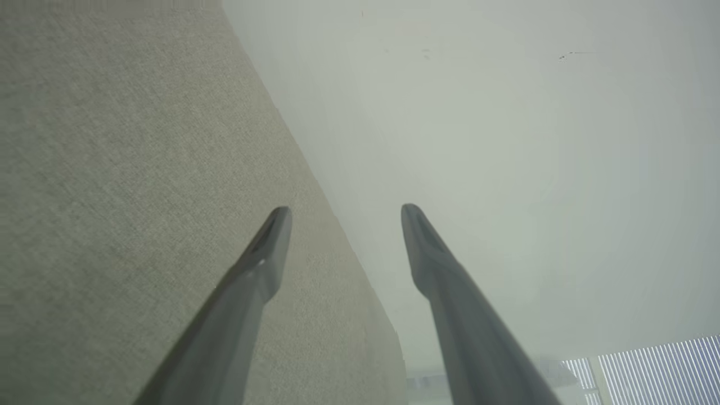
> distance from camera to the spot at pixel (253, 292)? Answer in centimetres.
Approximately 7.3 centimetres.
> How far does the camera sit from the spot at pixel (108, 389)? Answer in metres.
Close to 0.128 metres.
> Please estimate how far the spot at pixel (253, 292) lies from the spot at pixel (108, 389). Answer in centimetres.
Roughly 13.2 centimetres in a straight line.
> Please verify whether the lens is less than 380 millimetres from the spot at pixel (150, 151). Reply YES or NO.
YES.
